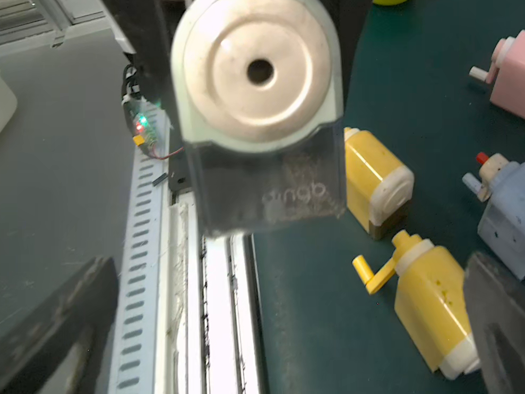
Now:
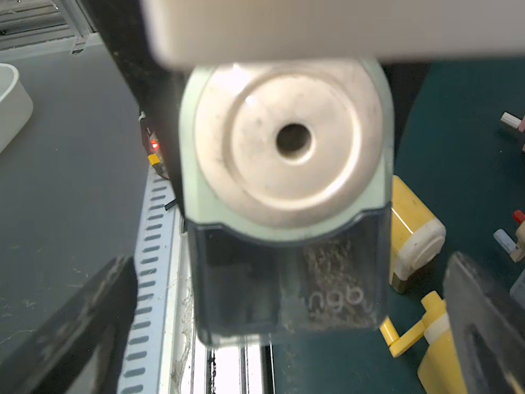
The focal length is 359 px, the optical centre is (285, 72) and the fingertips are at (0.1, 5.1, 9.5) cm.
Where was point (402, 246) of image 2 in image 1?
[372, 192]
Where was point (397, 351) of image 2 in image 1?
[373, 288]
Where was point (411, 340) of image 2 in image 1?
[385, 276]
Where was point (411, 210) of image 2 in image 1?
[379, 159]
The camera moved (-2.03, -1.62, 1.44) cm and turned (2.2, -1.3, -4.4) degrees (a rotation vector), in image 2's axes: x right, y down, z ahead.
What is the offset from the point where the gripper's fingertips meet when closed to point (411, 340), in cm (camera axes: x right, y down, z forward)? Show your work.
In image 1: (385, 276)
Lens distortion: small, but non-square pixels can throw off triangulation
Depth ~ 27.7 cm
Right of the camera ~ 9.7 cm
Down from the camera ~ 19.4 cm
Offset = (right, down, depth) - fingertips = (9.7, 19.4, 27.7) - (0.1, 5.1, 9.5) = (9.6, 14.3, 18.2) cm
Between the fingers? no
